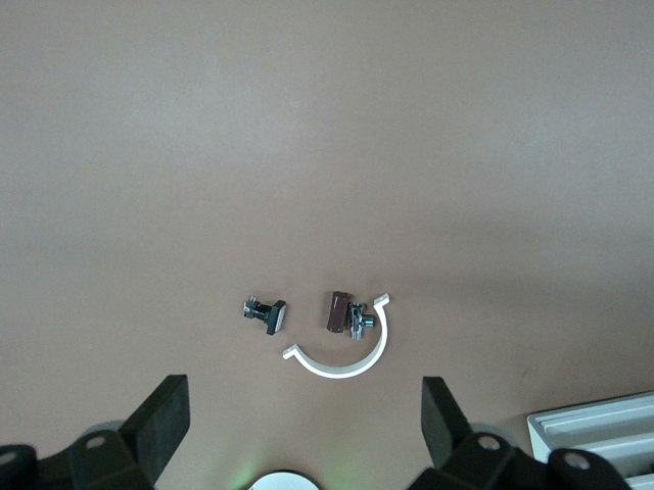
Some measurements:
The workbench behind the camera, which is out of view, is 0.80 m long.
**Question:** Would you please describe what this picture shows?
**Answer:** Two black gripper fingers reach in from the bottom of a view of a plain beige surface, with a thin white arc, a dark brown block and two small dark fittings near the middle, and part of a pale ridged object at the lower right.

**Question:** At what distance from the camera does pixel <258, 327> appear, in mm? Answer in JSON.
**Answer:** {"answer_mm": 662}

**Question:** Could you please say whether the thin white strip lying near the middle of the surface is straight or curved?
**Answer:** The thin white strip is curved.

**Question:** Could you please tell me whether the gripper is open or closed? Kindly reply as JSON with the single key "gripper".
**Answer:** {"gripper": "open"}

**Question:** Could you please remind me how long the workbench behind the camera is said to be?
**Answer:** 0.80 m long

